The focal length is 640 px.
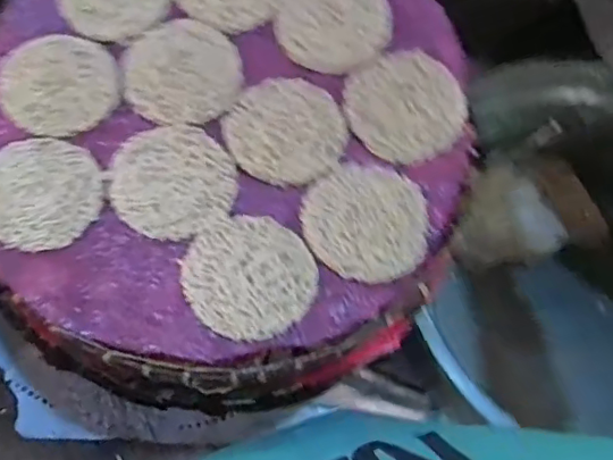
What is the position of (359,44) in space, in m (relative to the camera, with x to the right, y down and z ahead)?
(0.037, -0.131, 0.474)

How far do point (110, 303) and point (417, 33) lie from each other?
0.28 meters

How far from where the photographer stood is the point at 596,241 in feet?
2.52

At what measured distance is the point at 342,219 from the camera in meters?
0.42

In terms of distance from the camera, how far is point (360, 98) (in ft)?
1.51

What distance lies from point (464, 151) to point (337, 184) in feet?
0.30

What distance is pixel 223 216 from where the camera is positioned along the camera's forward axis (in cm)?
41.6

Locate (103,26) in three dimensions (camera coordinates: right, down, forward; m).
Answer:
(-0.148, -0.148, 0.471)

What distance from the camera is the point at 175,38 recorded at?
1.525ft

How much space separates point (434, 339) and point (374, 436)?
0.18m

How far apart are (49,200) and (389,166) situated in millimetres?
224

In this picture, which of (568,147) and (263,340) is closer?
(263,340)

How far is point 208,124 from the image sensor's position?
1.460 ft

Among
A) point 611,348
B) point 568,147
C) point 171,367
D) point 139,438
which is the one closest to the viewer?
point 171,367

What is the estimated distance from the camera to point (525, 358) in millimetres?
728

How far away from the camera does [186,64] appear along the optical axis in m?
0.46

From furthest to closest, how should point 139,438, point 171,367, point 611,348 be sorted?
1. point 611,348
2. point 139,438
3. point 171,367

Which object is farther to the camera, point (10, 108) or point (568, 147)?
point (568, 147)

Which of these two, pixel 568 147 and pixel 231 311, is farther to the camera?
pixel 568 147

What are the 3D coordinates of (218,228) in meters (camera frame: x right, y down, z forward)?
(-0.057, -0.001, 0.412)

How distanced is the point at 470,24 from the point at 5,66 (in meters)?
0.43

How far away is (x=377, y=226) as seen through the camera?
1.383 ft

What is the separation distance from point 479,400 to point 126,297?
303mm
